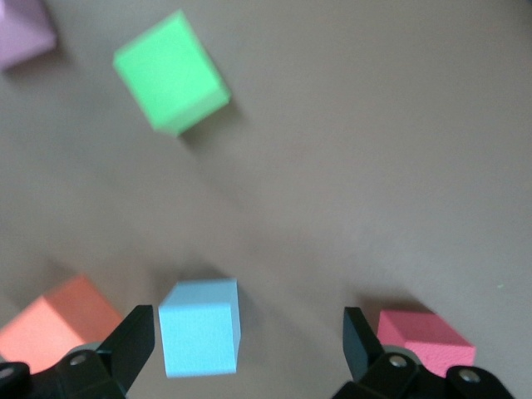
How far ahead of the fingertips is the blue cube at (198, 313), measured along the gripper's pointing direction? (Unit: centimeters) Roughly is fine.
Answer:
Roughly 10 cm.
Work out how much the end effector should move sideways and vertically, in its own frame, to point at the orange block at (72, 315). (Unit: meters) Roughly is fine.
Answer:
It's 0.16 m to the left and 0.05 m down in the gripper's frame.
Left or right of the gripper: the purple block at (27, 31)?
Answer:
From what I can see, left.
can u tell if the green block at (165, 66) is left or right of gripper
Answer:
Left, judging by the image.
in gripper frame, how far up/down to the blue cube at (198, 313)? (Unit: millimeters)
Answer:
The up/down offset of the blue cube at (198, 313) from the tool axis, in gripper coordinates, is 38 mm down.
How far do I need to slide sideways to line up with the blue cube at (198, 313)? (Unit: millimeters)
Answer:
Maybe 48 mm to the left.
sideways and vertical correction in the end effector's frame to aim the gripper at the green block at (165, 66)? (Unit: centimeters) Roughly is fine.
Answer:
To center the green block at (165, 66) on the tool axis, the gripper moves 7 cm to the left and 16 cm up.
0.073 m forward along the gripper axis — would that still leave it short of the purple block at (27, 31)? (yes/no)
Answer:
Yes
